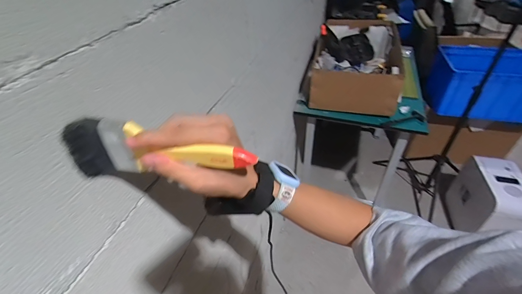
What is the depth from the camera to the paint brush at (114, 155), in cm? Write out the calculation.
Opposite edges: (78, 166), (257, 156)
Physical size parallel to the image plane ≈ 17.8 cm
Size in pixels = √((257 - 78)² + (166 - 156)²) = 179 px
Focal length ≈ 270 px
Distance from the camera = focal length · physical size / size in pixels = 270 · 17.8 / 179 = 26.8 cm
